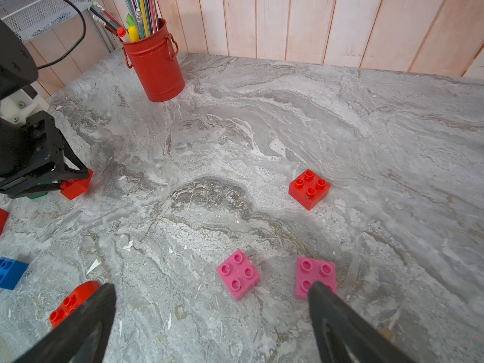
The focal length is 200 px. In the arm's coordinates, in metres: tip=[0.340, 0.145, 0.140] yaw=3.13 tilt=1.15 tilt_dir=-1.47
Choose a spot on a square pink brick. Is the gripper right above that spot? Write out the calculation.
Square pink brick: at (238, 273)
Where the gripper would land: (245, 325)
Error right in the image ≈ -0.001 m
Error up in the image ≈ 0.039 m
Image right, in the arm's axes = (cos(yaw), sin(yaw)) = (cos(3.13), sin(3.13)) = (-1.000, 0.012)
Image up, in the arm's axes = (-sin(yaw), cos(yaw)) = (-0.012, -1.000)
Move = error right × image right + error up × image up = -0.001 × (-1.000, 0.012) + 0.039 × (-0.012, -1.000) = (0.001, -0.039) m
New position = tip + move = (0.340, 0.145) + (0.001, -0.039) = (0.341, 0.106) m
Length of the move = √(0.001² + (-0.039)²) = 0.039 m
Lined up (within 0.02 m)? 0.039 ≥ 0.02, so no
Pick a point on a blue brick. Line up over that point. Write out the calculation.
Blue brick: at (8, 270)
Where the gripper would land: (245, 325)
Error right in the image ≈ -0.308 m
Error up in the image ≈ 0.056 m
Image right, in the arm's axes = (cos(yaw), sin(yaw)) = (cos(3.13), sin(3.13)) = (-1.000, 0.012)
Image up, in the arm's axes = (-sin(yaw), cos(yaw)) = (-0.012, -1.000)
Move = error right × image right + error up × image up = -0.308 × (-1.000, 0.012) + 0.056 × (-0.012, -1.000) = (0.307, -0.060) m
New position = tip + move = (0.340, 0.145) + (0.307, -0.060) = (0.647, 0.085) m
Length of the move = √(0.307² + (-0.060)²) = 0.313 m
Already lined up (within 0.02 m)? 0.313 ≥ 0.02, so no
